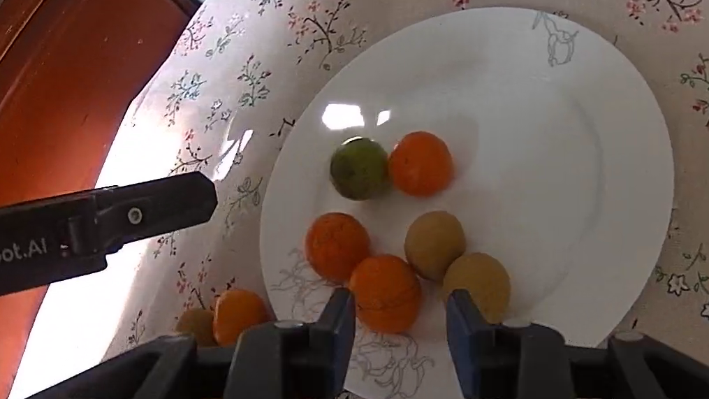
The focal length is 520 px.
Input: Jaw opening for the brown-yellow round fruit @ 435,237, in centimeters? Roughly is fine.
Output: 2cm.
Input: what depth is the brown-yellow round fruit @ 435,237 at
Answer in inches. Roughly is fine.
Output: 8in.
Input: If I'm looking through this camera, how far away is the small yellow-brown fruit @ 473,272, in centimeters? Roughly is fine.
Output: 20cm.
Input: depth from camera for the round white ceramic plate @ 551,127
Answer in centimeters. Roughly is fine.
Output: 23cm.
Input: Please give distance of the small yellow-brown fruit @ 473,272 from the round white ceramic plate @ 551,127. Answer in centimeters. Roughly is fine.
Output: 8cm.
